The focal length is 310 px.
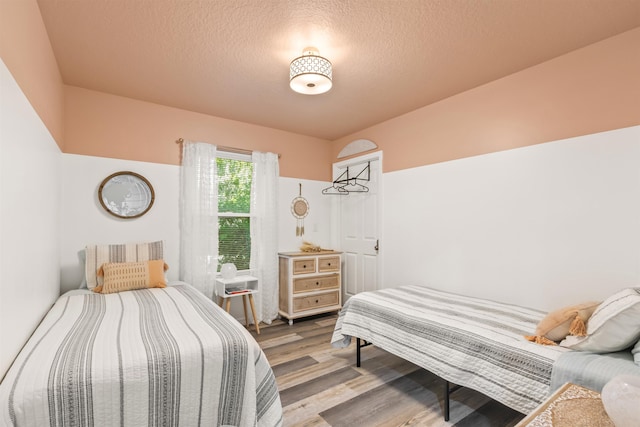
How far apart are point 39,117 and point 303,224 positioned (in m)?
3.02

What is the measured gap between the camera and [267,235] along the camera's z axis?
156 inches

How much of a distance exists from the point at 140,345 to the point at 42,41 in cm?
203

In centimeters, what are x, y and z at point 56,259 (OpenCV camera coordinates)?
(-219, 38, 260)

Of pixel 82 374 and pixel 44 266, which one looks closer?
pixel 82 374

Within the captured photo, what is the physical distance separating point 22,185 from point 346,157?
11.6 feet

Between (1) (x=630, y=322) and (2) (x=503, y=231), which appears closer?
(1) (x=630, y=322)

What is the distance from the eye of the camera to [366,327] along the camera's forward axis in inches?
102

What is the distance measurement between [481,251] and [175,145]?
3344 millimetres

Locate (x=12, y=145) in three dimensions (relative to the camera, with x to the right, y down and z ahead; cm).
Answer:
(-136, -30, 138)

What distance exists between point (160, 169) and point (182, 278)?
47.4 inches

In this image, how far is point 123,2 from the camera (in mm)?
1824

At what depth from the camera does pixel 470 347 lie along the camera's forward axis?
6.21 ft

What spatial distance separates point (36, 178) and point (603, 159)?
12.1ft

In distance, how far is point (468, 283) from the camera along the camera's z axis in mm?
2949

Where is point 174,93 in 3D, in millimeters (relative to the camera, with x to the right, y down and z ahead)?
(-1434, -1183, 3074)

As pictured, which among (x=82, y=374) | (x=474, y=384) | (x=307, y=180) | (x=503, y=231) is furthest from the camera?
(x=307, y=180)

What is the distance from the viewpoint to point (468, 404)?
2.16 metres

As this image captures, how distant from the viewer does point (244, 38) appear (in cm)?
215

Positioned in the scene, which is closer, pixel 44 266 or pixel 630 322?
pixel 630 322

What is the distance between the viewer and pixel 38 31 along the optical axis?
190cm

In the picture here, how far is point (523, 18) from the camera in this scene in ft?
6.40

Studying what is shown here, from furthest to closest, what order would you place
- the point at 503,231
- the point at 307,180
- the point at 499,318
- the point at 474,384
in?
the point at 307,180 → the point at 503,231 → the point at 499,318 → the point at 474,384
